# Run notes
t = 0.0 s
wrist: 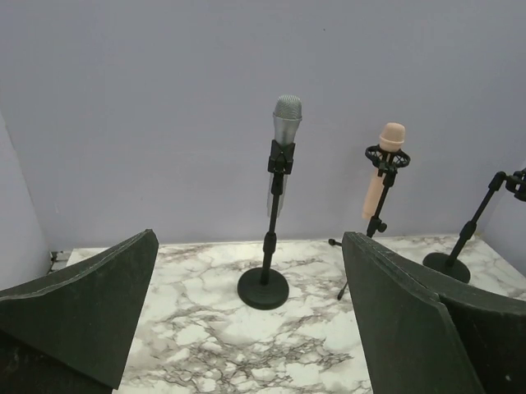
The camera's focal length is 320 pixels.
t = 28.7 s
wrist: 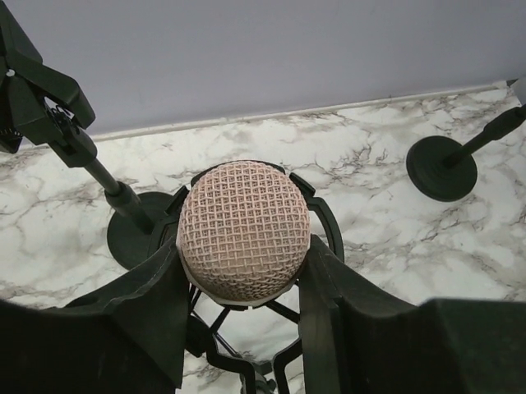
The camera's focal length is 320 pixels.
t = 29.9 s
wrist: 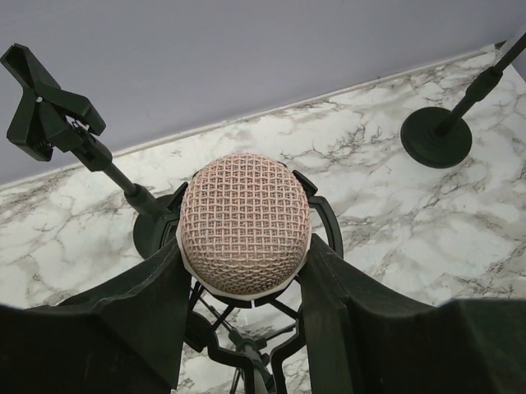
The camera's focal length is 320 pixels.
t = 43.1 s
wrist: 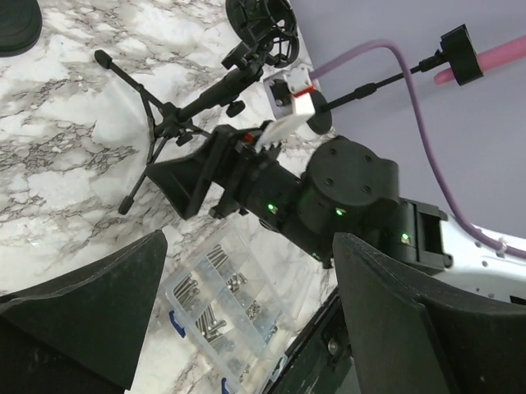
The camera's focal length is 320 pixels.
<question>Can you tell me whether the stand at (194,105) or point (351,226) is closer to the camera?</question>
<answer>point (351,226)</answer>
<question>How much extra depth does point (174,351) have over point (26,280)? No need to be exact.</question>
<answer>9 cm</answer>
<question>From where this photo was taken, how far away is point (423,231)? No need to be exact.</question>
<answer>28 cm</answer>
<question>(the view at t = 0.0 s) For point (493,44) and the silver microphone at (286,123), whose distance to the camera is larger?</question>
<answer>point (493,44)</answer>
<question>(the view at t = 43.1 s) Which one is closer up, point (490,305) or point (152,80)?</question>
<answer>point (490,305)</answer>
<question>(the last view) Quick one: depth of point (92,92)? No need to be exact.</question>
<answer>38 cm</answer>
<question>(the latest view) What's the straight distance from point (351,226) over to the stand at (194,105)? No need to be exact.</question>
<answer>21 cm</answer>
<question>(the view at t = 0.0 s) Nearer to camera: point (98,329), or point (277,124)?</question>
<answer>point (98,329)</answer>
